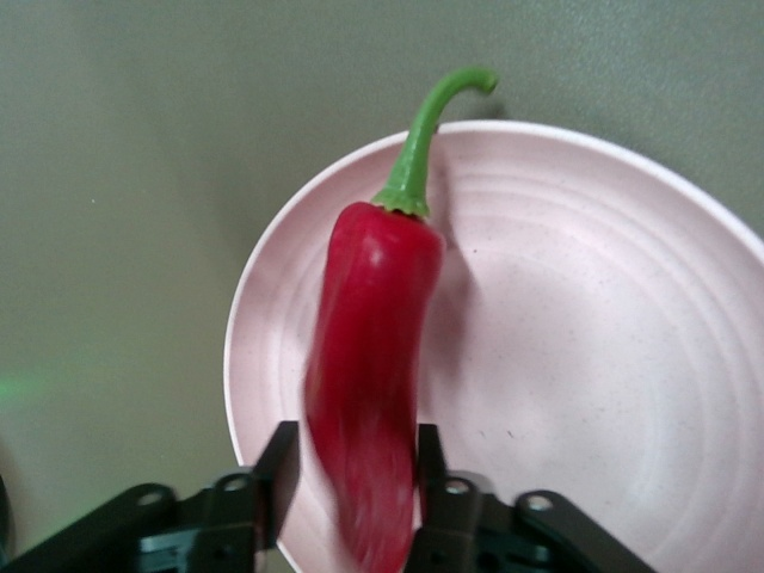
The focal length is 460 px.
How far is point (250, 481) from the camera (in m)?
0.117
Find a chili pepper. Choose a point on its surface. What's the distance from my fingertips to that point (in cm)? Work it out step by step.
Where the fingertips would meet: at (356, 466), depth ≈ 16.4 cm
Chili pepper: at (371, 394), depth ≈ 11.7 cm
Forward = object depth − fingertip depth = 11.7 − 16.4 = -4.7 cm
Right of the fingertips ≈ 0.7 cm
Down from the fingertips ≈ -3.6 cm
Distance = √(forward² + right² + down²) = √((-4.7)² + 0.7² + (-3.6)²) = 6.0 cm
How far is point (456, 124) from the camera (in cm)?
13.7
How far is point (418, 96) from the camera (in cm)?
16.6
